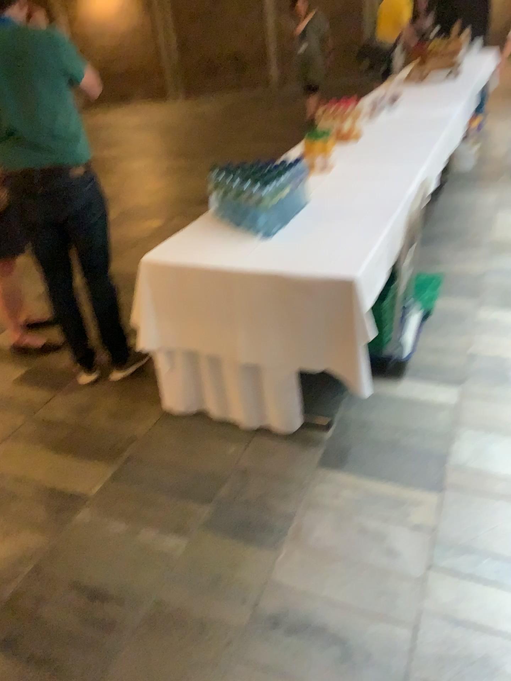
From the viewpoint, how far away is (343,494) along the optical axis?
1928mm

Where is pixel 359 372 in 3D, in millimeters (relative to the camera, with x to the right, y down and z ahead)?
(400, 150, 2156)

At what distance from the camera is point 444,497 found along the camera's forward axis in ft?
6.12

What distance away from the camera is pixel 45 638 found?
1.63 m

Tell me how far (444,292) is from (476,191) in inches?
65.2

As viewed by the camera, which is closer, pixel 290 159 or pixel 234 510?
pixel 234 510

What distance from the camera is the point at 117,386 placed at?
265 cm

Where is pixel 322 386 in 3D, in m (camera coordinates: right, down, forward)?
(0.28, 0.22, 2.36)

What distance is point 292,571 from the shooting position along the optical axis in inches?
67.1

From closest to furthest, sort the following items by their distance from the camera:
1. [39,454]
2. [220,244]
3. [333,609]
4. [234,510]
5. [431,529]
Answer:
[333,609] → [431,529] → [234,510] → [220,244] → [39,454]

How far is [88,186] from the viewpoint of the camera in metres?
2.43

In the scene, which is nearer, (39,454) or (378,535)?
(378,535)

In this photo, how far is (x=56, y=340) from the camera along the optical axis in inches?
118

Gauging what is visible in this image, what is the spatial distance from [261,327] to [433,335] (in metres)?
0.94

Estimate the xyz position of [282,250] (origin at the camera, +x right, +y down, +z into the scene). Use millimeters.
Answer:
(98, -294, 2004)

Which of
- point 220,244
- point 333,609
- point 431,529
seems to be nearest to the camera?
point 333,609

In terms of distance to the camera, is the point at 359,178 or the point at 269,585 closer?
the point at 269,585

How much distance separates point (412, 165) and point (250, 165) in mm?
721

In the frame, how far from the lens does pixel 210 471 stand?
82.9 inches

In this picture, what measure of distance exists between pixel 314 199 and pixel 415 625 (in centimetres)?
154

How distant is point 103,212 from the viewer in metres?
2.62

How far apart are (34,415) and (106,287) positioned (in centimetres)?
66

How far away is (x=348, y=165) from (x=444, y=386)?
42.3 inches
